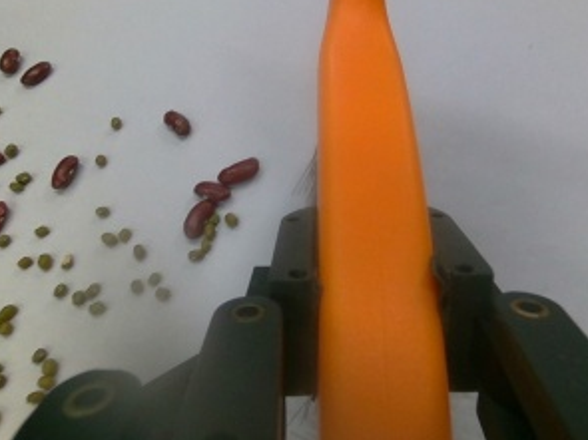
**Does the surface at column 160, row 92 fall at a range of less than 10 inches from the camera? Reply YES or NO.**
YES.

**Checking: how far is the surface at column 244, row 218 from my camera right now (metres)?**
0.168

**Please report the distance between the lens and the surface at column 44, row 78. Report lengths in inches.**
8.7

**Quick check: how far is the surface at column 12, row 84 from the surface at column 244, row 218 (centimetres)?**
14.6

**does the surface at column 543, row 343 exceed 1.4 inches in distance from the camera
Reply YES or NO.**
YES.

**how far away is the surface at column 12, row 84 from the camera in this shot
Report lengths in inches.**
8.7

